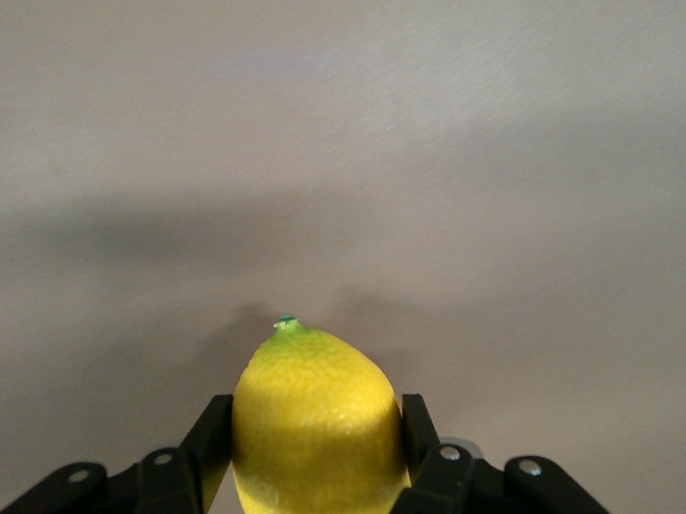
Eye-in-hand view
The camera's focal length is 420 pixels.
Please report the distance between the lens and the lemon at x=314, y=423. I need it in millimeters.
The depth of the lemon at x=314, y=423 is 128 millimeters.
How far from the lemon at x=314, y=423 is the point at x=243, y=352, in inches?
The distance from the point at x=243, y=352 to the lemon at x=314, y=423 is 3.4 inches.
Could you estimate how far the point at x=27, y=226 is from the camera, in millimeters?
In this image, the depth of the point at x=27, y=226 is roughly 179 millimeters.
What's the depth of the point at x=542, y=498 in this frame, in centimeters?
The point at x=542, y=498 lies at roughly 9.3 centimeters from the camera.
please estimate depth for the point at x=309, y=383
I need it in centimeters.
The z-distance from the camera to the point at x=309, y=383 is 13.6 centimeters.
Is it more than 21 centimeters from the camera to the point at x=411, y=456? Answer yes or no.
no
